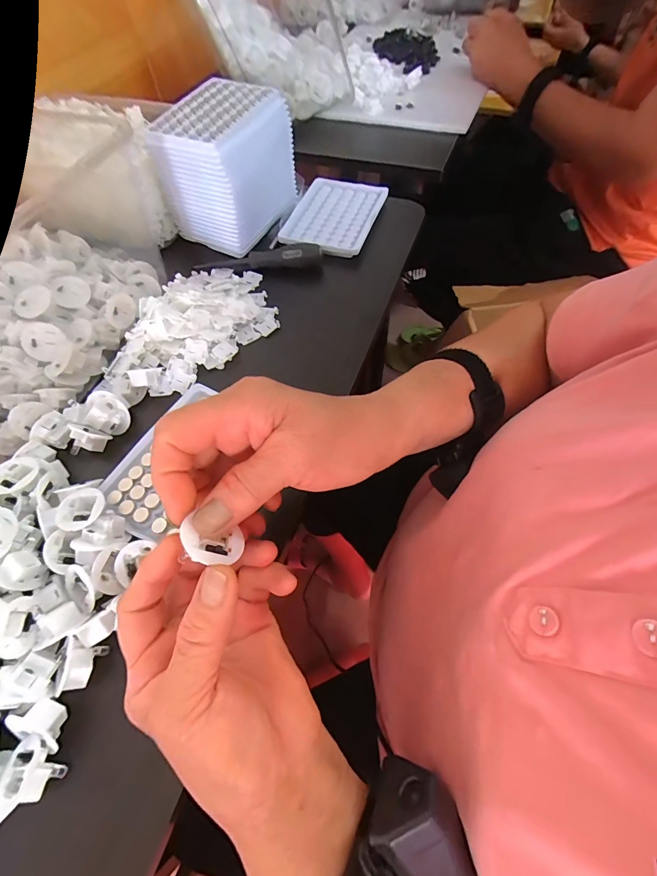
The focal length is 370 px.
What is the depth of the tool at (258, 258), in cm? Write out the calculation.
Edge pixels: (193, 267), (321, 261)
Actual span parallel to the image plane ≈ 14.3 cm
Span in the image = √((321 − 193)² + (267 − 261)²) = 128 px
Distance from the camera = focal length × actual span ÷ span in the image = 370 × 14.3 ÷ 128 = 41.3 cm
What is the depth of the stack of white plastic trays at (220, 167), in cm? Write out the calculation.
Edge pixels: (220, 78), (221, 253)
Actual span parallel to the image plane ≈ 19.6 cm
Span in the image = √((221 − 220)² + (253 − 78)²) = 175 px
Distance from the camera = focal length × actual span ÷ span in the image = 370 × 19.6 ÷ 175 = 41.4 cm
